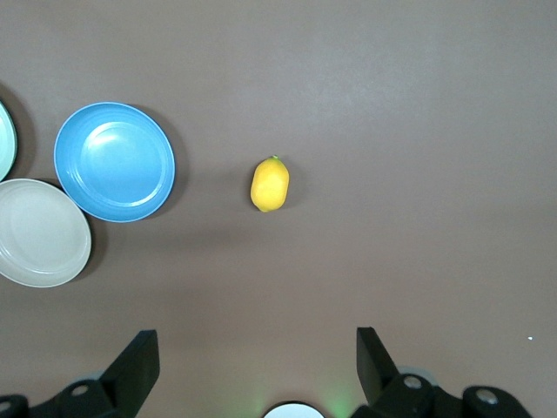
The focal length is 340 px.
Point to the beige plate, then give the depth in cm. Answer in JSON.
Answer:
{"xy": [39, 232], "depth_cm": 58.9}

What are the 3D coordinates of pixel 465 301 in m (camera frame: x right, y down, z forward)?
(0.347, 0.172, 0.629)

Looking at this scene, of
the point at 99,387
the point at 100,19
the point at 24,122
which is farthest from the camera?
the point at 24,122

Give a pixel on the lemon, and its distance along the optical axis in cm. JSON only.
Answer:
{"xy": [271, 185], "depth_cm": 50.6}

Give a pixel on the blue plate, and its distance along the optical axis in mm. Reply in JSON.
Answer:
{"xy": [114, 161], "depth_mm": 563}

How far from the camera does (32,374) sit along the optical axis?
67.0 centimetres

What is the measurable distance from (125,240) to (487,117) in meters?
0.66

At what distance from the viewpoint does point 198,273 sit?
2.029ft

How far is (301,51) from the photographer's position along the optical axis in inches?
20.84

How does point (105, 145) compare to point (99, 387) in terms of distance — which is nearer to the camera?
point (99, 387)

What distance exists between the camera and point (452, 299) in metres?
0.63

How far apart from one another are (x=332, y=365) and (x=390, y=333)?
5.12 inches

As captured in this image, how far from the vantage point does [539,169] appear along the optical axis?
1.872 feet

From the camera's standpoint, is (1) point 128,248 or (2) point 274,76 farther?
(1) point 128,248

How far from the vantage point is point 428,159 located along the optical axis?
0.57 metres

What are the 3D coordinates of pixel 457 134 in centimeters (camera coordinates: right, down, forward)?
(29.5, -12.6, 55.8)

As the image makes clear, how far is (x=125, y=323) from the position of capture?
64.3 centimetres

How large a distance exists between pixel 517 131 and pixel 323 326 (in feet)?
1.57

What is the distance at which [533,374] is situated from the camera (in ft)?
2.19

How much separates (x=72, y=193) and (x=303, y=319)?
464 millimetres
